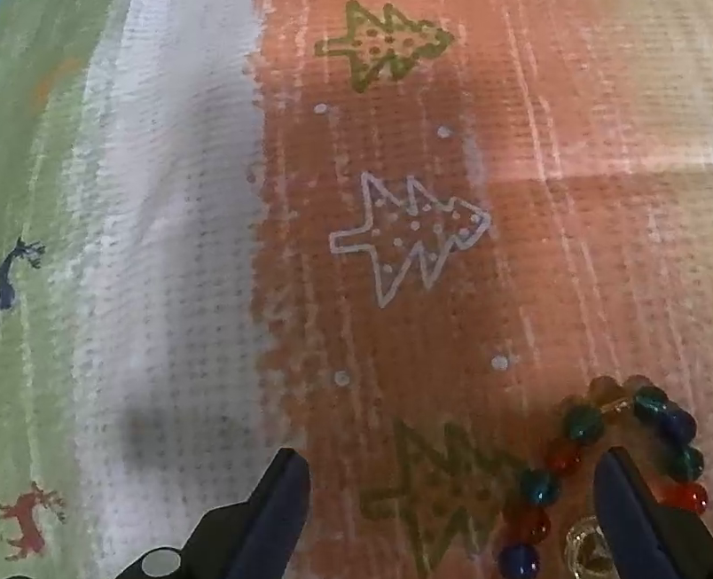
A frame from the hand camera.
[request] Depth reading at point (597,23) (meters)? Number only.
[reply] 0.151
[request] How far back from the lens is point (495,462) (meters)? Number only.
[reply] 0.121
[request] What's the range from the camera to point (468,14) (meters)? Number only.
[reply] 0.160
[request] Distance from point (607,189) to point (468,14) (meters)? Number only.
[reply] 0.075
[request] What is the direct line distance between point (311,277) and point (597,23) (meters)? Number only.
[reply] 0.122
